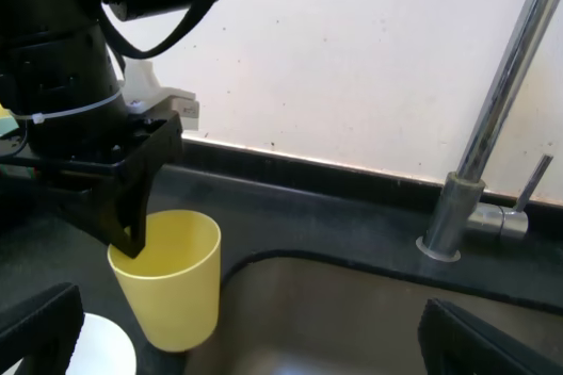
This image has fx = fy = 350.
Question: What distance is the faucet @ column 494, row 130 from the robot's fingertips in millimetres?
Answer: 349

